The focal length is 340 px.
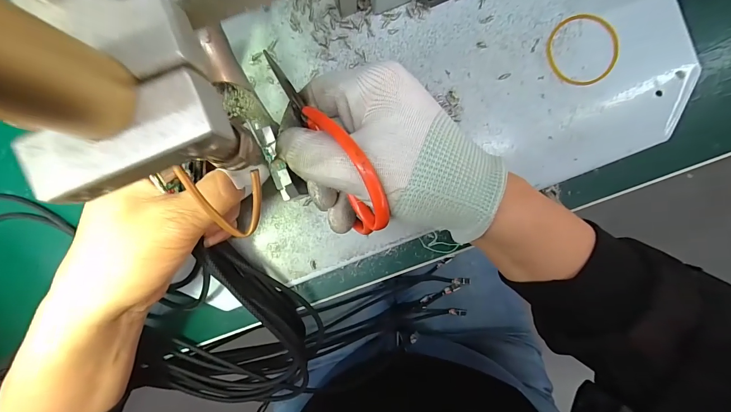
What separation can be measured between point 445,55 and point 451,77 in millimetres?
16

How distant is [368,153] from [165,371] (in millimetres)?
242

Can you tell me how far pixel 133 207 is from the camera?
0.168 metres

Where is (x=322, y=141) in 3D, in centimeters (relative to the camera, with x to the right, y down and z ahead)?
(-2.1, -3.1, 16.7)

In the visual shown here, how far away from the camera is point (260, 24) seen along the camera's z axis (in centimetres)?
23.9

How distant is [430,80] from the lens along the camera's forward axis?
239 millimetres

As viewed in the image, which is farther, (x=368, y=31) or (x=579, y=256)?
(x=368, y=31)

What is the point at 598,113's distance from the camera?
235 mm

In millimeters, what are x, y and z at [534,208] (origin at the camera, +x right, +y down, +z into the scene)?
(84, 1, 171)

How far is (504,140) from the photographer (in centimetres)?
23.8

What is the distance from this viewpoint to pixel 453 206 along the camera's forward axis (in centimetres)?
16.3

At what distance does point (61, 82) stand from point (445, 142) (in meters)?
0.139

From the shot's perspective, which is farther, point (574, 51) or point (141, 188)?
point (574, 51)

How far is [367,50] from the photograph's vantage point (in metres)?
0.239

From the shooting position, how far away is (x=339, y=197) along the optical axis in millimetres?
199

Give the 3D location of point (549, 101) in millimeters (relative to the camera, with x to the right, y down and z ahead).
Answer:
(125, -71, 237)

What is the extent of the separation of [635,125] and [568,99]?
47 millimetres

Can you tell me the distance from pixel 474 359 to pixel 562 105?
0.297 metres

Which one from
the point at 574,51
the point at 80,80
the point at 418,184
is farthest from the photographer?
the point at 574,51

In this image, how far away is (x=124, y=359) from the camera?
200 millimetres

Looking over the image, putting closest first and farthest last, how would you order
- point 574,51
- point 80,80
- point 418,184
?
point 80,80 < point 418,184 < point 574,51

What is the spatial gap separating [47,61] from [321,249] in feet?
0.644

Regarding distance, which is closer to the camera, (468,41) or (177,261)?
(177,261)
